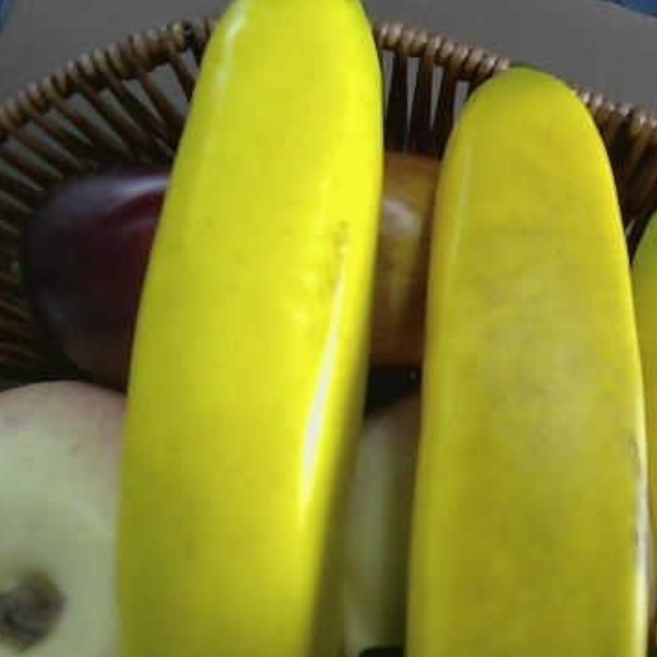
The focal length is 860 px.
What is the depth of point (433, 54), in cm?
20.3
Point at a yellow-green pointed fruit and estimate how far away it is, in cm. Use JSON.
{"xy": [532, 522], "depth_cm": 11.8}
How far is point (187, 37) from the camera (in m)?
0.21
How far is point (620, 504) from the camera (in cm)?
11.9
